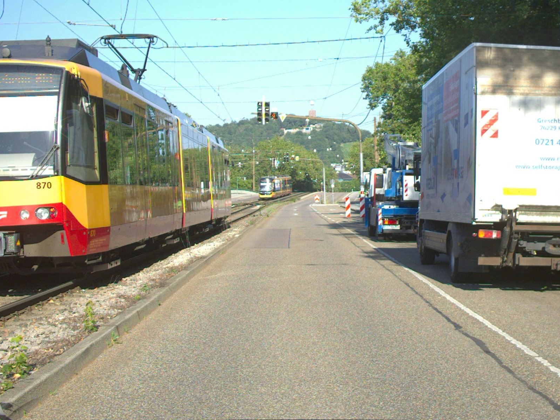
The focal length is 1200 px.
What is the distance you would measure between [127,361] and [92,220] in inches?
282

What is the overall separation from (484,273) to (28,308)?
812cm

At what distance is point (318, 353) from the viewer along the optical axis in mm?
11293

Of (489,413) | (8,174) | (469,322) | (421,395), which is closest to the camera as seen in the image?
(489,413)

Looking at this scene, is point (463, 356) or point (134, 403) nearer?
point (134, 403)

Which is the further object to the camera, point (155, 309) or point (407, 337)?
point (155, 309)

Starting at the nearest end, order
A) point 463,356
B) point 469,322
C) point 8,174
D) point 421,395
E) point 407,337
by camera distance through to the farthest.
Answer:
point 421,395 → point 463,356 → point 407,337 → point 469,322 → point 8,174

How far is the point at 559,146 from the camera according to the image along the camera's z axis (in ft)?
56.9

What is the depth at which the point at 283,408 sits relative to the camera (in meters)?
8.36

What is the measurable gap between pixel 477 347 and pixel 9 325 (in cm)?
530

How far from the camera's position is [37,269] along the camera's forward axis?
1896 cm

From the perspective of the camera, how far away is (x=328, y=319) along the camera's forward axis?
14.2 m

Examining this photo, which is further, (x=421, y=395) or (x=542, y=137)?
(x=542, y=137)

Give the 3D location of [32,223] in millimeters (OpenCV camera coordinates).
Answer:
(-3488, 195, 16942)

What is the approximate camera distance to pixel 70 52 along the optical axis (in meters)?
18.3

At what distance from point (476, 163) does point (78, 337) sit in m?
8.35

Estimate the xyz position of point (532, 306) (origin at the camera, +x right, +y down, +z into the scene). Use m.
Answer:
(3.40, 1.29, 16.10)

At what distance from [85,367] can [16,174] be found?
25.0ft

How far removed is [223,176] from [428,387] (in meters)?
31.4

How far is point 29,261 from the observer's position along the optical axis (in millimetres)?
18768

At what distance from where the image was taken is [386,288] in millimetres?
18813

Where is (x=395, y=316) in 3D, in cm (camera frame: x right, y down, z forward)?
(141, 130, 1470)

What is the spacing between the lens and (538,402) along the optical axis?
342 inches
